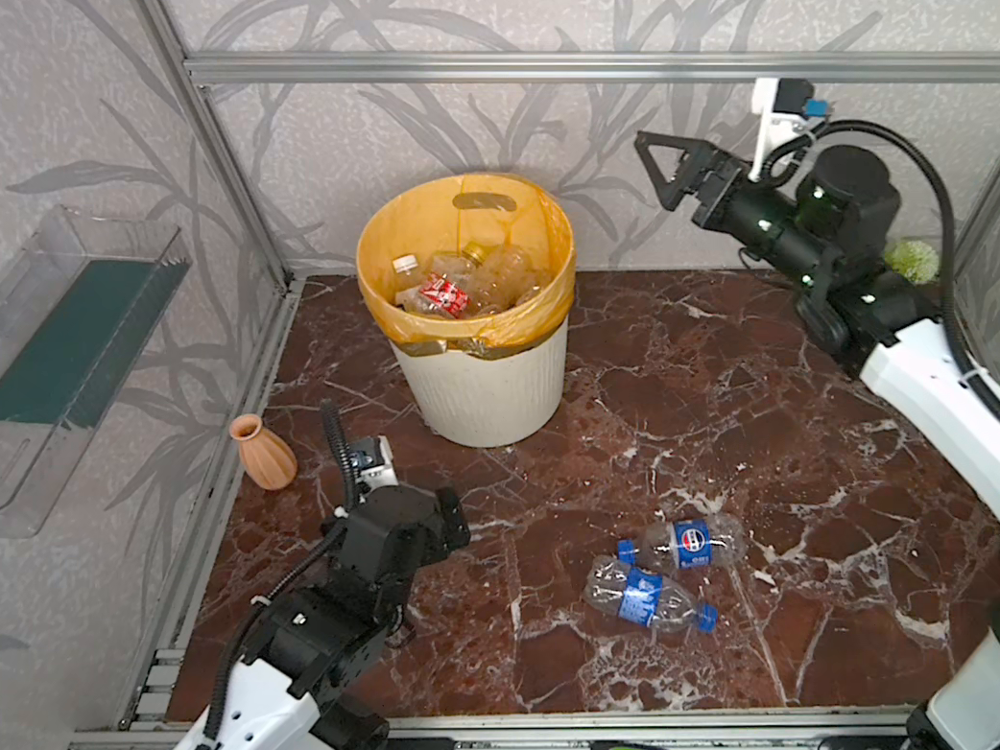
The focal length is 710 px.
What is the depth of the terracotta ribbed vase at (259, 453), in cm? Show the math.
True size ~ 11.4 cm
Edge pixels: (228, 422), (290, 484)
Size in the image = sqrt((290 - 228)**2 + (484 - 422)**2) = 88 px
Depth = focal length * true size / size in the image = 710 * 11.4 / 88 = 92.0 cm
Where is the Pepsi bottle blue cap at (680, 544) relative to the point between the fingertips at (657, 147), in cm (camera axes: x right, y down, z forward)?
4.7, 43.5, 18.6
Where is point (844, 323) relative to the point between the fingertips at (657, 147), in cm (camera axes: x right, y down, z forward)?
13.4, 17.1, -12.1
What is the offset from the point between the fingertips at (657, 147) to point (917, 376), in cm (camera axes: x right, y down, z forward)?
17.5, 21.1, -15.9
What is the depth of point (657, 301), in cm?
119.4
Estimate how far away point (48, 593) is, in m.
0.749
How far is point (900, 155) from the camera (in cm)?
62.5
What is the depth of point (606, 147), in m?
1.085
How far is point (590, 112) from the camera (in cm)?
103.8
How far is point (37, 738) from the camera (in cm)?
73.2
